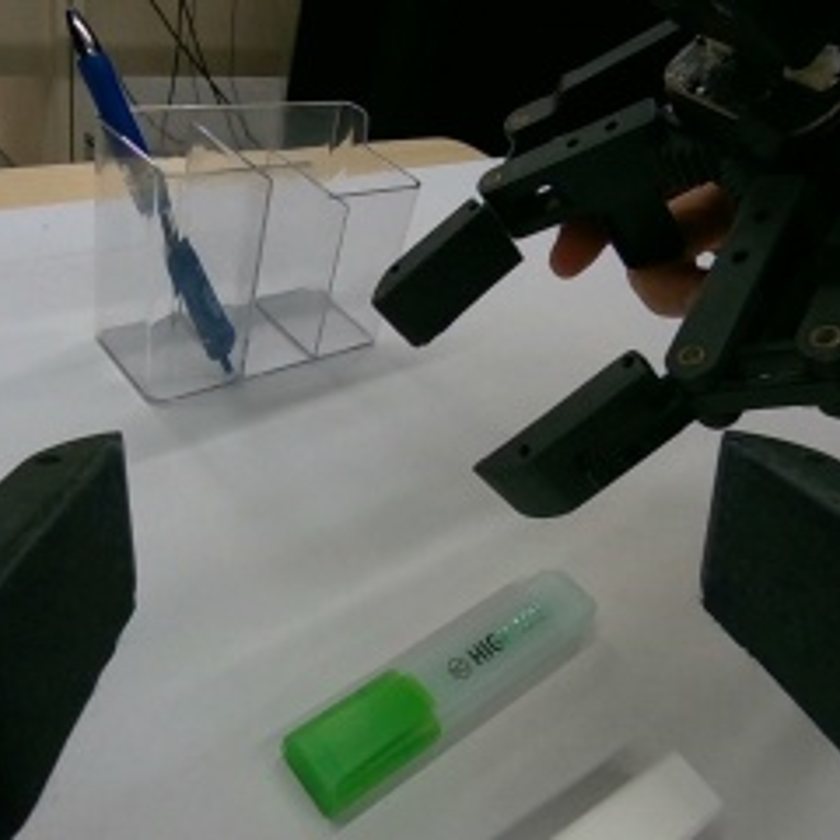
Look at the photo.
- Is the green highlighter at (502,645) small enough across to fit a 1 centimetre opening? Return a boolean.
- false
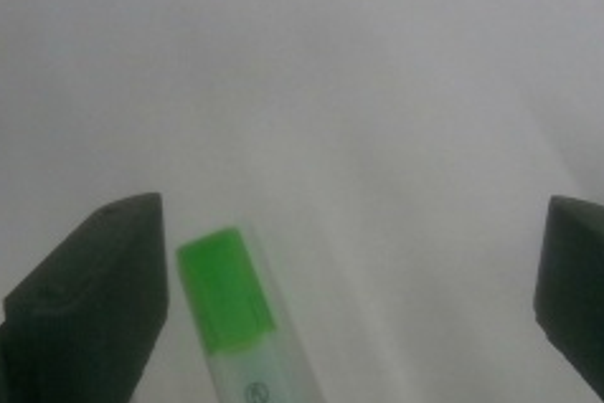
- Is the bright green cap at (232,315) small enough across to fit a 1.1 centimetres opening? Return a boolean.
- false
